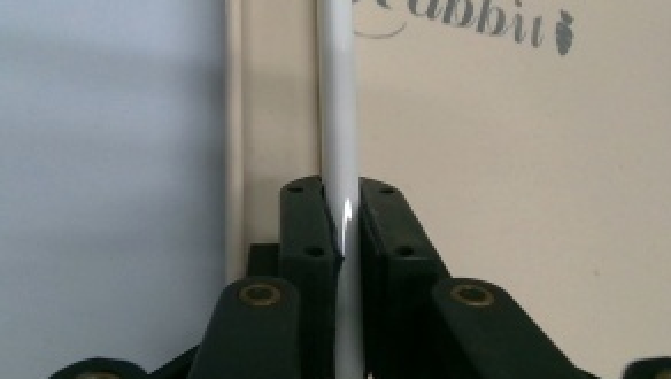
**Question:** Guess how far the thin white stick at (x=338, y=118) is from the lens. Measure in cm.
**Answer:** 10.4cm

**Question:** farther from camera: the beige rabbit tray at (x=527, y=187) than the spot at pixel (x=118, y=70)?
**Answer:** yes

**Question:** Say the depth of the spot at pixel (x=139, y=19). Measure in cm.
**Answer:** 11.6cm

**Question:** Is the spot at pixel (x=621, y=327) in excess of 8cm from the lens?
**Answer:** yes

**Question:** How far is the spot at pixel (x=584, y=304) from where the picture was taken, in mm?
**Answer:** 152mm

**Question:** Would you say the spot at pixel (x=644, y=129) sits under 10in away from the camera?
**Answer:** yes

